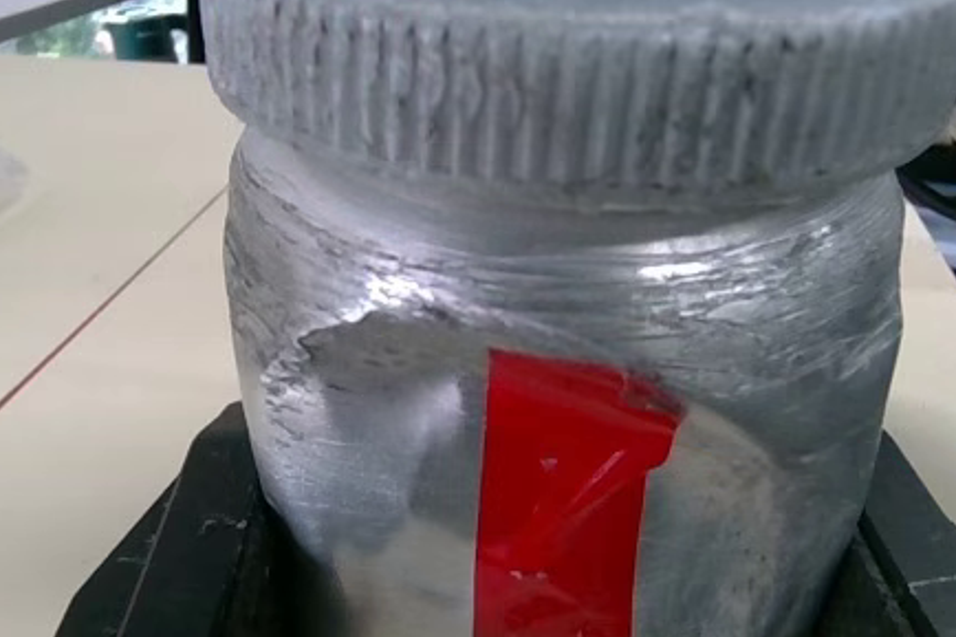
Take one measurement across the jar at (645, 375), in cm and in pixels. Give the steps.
Actual span: about 4.6 cm
Opposite edges: (241, 375), (888, 375)
Span in pixels = 888 - 241 = 647 px
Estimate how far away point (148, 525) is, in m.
0.067
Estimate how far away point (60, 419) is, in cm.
32.0
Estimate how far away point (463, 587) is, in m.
0.061
